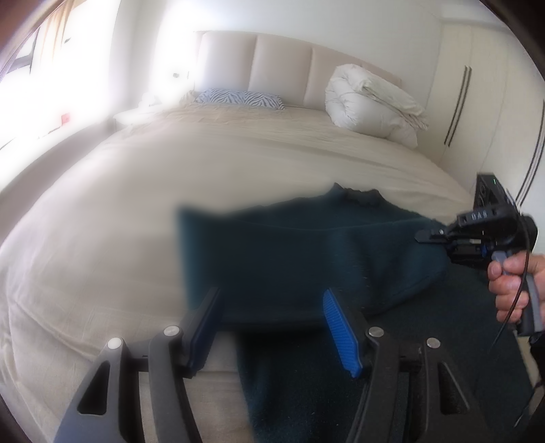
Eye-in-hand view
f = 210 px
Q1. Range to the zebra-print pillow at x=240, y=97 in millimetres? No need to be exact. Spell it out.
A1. one thousand two hundred seventeen millimetres

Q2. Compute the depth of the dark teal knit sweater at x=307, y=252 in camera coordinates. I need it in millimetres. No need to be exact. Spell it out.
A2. two hundred twenty-one millimetres

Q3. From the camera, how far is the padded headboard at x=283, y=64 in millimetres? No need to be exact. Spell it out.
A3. one thousand two hundred seventy millimetres

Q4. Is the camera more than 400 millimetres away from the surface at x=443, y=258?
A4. no

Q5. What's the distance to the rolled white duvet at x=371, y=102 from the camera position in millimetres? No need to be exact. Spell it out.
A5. nine hundred forty-one millimetres

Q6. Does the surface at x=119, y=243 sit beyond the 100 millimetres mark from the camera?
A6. yes

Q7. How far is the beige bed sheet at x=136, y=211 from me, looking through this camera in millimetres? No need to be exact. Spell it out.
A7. two hundred forty-six millimetres

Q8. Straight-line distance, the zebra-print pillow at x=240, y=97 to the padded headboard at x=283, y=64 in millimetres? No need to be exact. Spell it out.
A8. five hundred fifteen millimetres

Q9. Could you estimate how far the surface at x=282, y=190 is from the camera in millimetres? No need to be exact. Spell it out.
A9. three hundred fifty-six millimetres

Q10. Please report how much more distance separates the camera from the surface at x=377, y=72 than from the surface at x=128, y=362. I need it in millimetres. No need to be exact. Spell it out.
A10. one thousand two hundred twenty millimetres

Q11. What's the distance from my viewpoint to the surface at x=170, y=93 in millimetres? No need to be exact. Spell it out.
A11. one thousand four hundred ninety-one millimetres

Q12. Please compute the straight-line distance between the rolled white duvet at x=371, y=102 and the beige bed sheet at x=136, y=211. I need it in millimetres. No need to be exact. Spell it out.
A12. one thousand two hundred seventy-one millimetres

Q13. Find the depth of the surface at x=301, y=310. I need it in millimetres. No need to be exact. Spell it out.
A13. one hundred seventy millimetres

